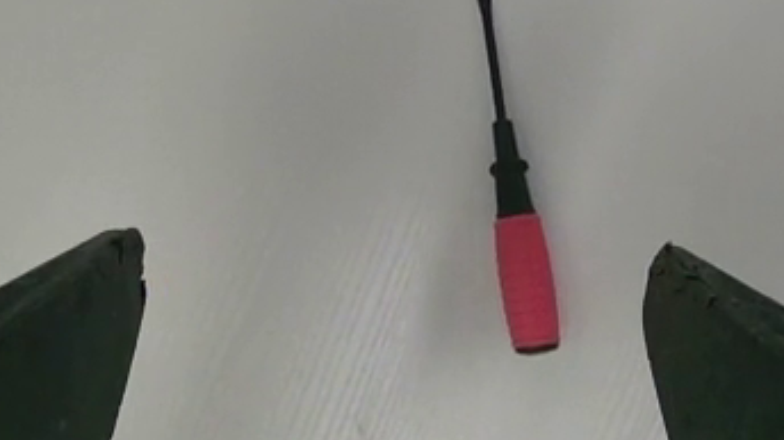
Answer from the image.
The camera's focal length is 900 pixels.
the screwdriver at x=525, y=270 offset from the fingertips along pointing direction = 109 mm
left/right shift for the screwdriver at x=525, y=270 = right: 50 mm
